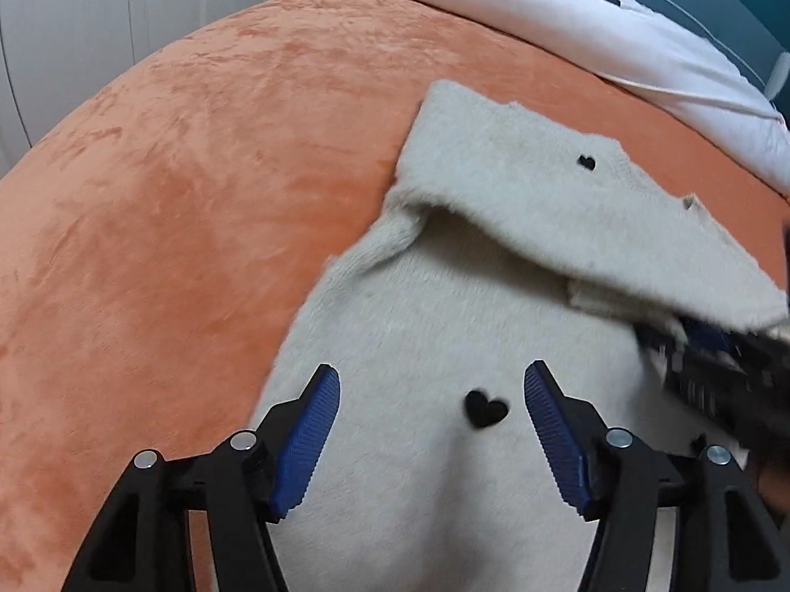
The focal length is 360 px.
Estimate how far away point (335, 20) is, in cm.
39.5
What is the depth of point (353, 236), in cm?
19.4
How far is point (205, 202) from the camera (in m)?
0.174
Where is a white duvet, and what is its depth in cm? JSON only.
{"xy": [636, 49], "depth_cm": 57.8}
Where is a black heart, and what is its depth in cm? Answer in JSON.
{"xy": [484, 412], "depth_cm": 14.5}
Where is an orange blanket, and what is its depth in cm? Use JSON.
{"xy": [136, 273], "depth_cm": 13.7}
